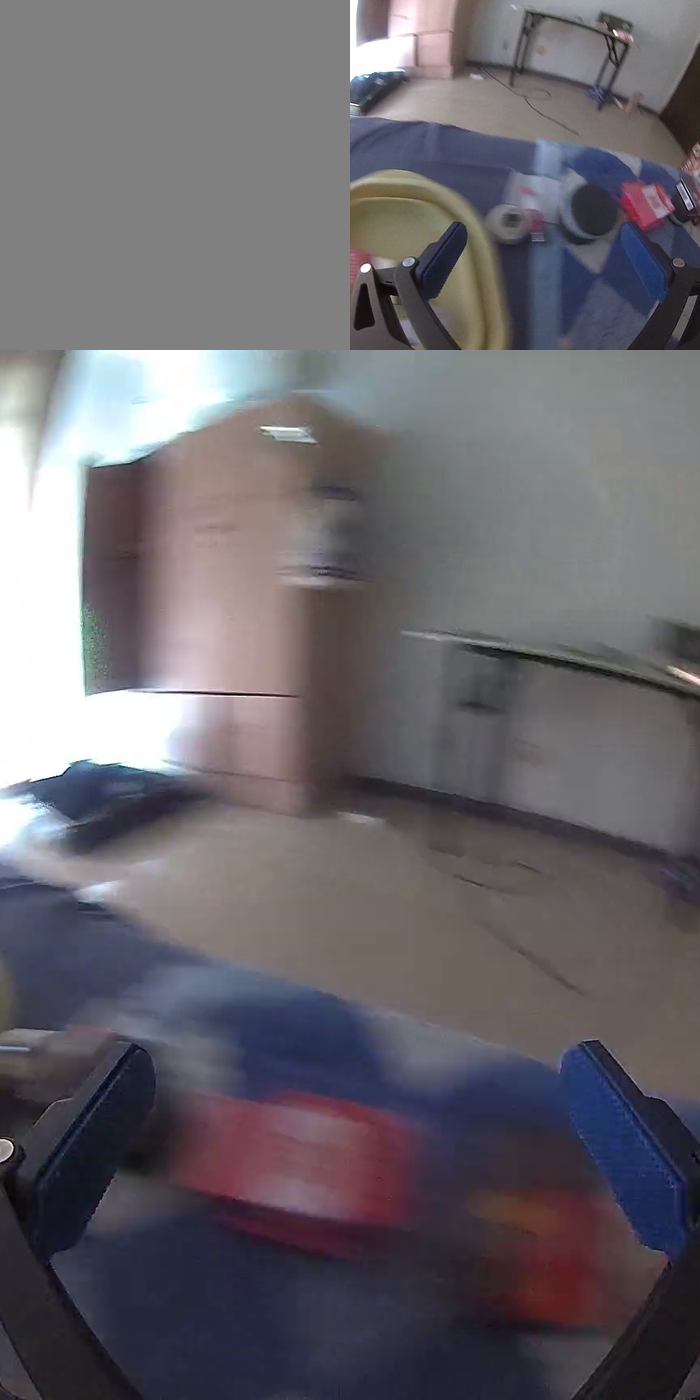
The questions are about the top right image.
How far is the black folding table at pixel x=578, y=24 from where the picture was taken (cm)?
107.5

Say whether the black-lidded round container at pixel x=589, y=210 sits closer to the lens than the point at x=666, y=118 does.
yes

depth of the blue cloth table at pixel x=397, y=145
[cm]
25.9

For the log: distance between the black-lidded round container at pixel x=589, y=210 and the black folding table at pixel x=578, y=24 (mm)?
1590

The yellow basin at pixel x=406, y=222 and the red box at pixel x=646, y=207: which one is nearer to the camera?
yellow basin

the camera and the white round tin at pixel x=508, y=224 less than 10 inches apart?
yes

